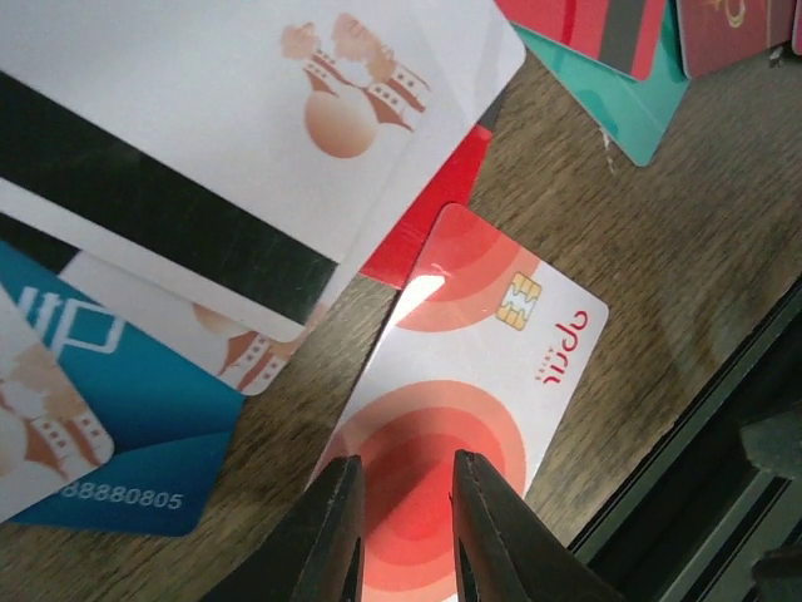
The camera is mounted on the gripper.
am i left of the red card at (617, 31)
yes
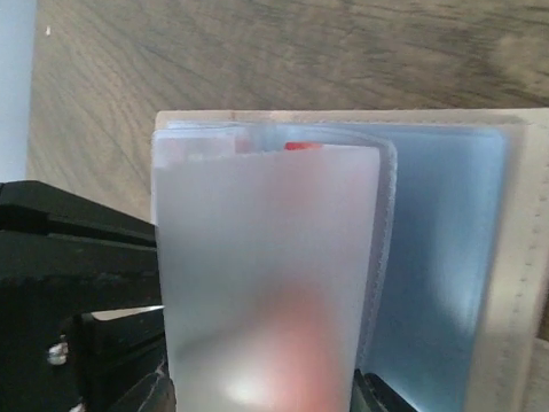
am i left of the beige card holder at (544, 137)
yes
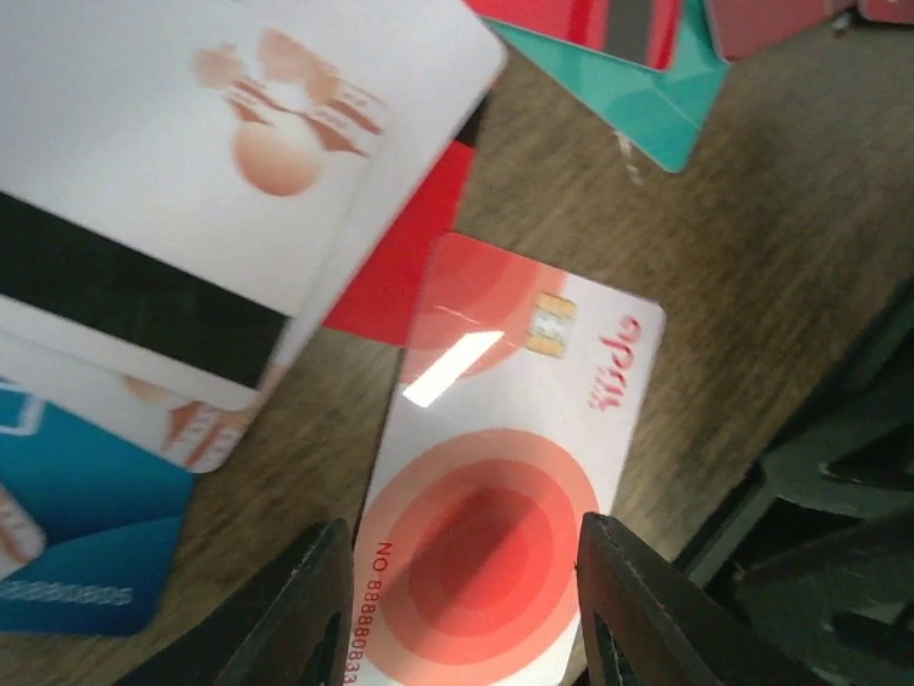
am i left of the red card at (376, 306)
no
